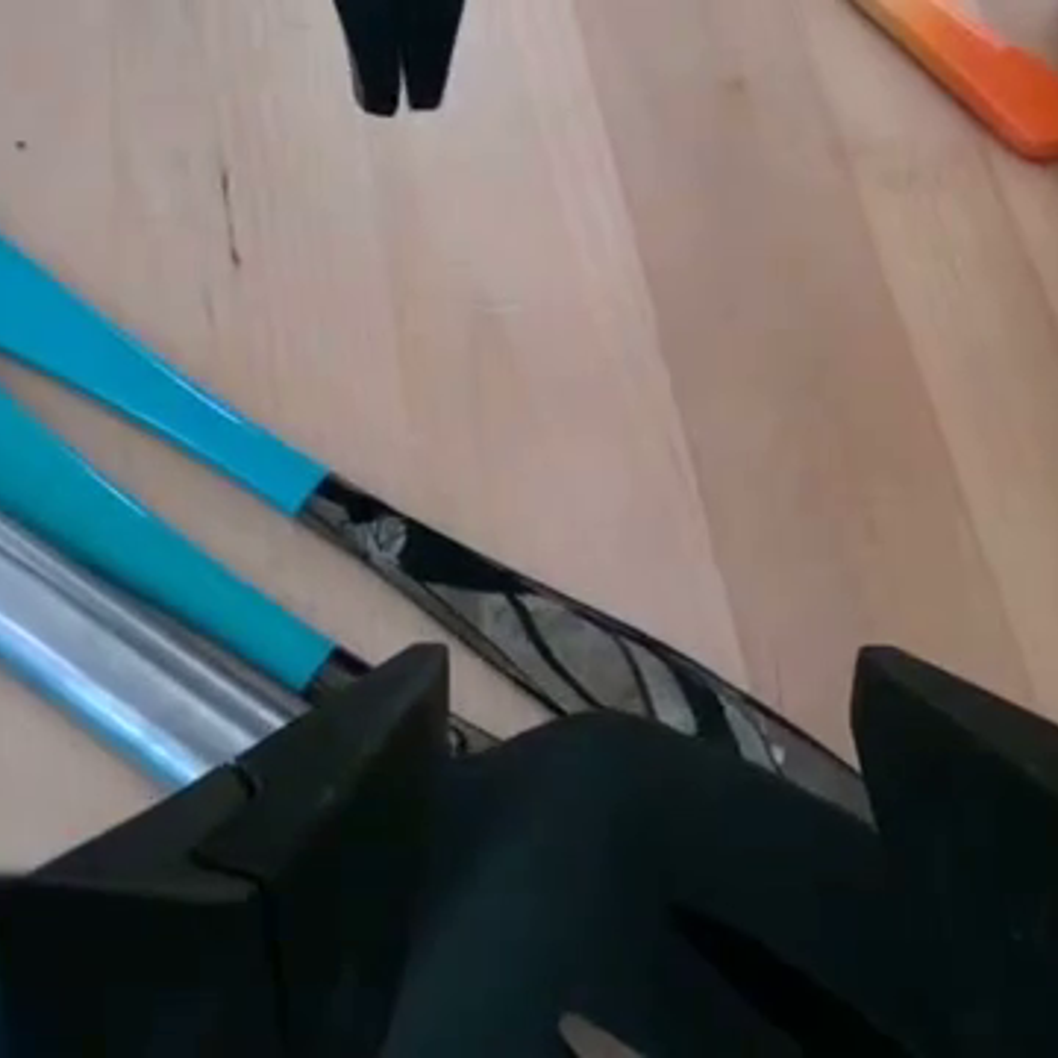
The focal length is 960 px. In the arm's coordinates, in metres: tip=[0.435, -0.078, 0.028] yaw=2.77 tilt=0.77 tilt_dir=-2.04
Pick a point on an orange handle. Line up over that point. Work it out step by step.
Orange handle: pixel (974, 72)
Where the gripper would land: (637, 722)
Error right in the picture: about 0.078 m
Error up in the picture: about 0.143 m
Picture right, in the arm's axes = (cos(yaw), sin(yaw)) = (cos(2.77), sin(2.77)) = (-0.932, 0.363)
Picture up, in the arm's axes = (-sin(yaw), cos(yaw)) = (-0.363, -0.932)
Move = error right * picture right + error up * picture up = 0.078 * (-0.932, 0.363) + 0.143 * (-0.363, -0.932) = (-0.125, -0.105) m
Goal = tip + move = (0.435, -0.078) + (-0.125, -0.105) = (0.310, -0.183) m
Length of the move = sqrt((-0.125)^2 + (-0.105)^2) = 0.163 m
Already lined up (within 0.02 m)? 0.163 >= 0.02, so no
